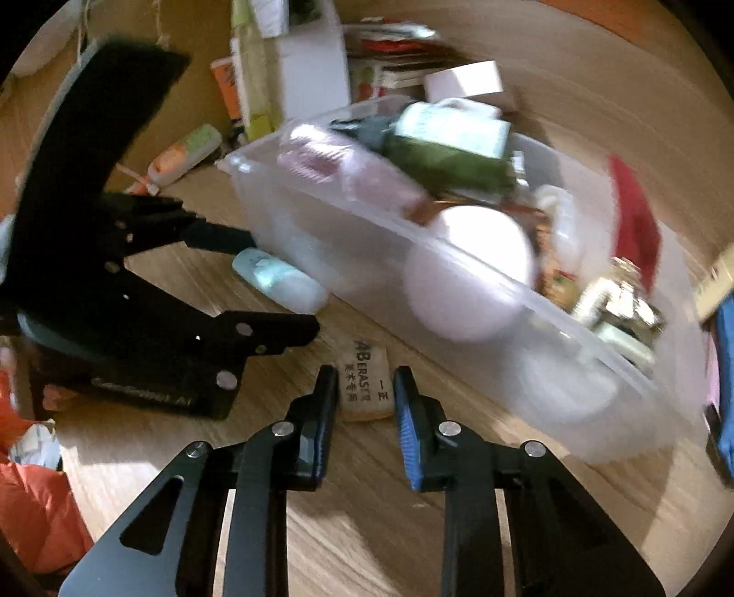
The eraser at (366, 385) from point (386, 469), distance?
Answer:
39 mm.
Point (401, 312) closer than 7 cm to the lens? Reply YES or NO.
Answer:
NO.
